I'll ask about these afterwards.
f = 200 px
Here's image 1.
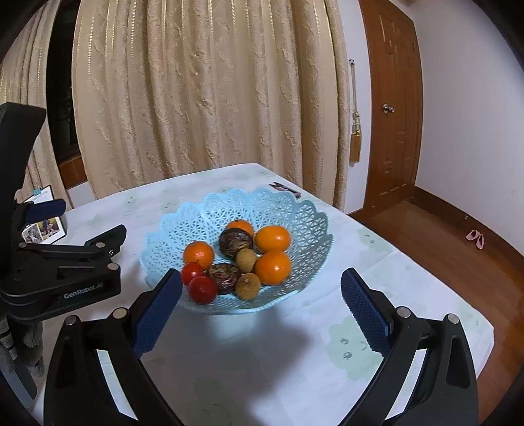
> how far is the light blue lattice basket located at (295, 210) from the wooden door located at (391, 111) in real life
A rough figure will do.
About 149 cm.
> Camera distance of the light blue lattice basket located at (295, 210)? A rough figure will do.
About 27 cm.
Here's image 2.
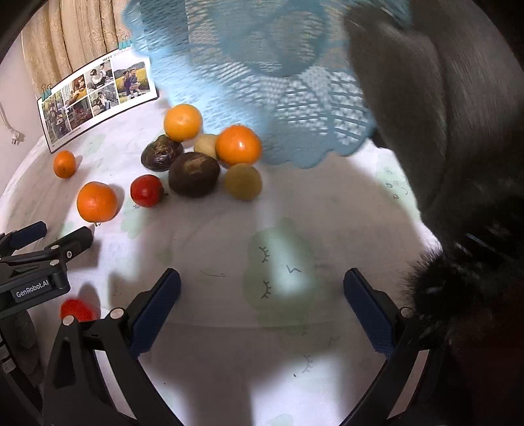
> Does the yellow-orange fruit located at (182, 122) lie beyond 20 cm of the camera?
No.
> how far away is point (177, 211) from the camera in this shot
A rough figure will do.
About 14 cm.
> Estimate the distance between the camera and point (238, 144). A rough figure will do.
About 14 cm.
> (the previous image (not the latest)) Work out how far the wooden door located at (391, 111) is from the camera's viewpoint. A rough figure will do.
About 113 cm.
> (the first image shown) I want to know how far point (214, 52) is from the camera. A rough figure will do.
About 58 cm.
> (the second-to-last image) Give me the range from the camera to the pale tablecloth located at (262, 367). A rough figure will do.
About 13 cm.
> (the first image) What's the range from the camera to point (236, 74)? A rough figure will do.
About 67 cm.
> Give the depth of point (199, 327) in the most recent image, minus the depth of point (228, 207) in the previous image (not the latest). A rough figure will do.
-21 cm.
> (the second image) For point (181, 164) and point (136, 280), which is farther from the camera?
Point (181, 164).
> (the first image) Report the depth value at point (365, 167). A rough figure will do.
About 128 cm.
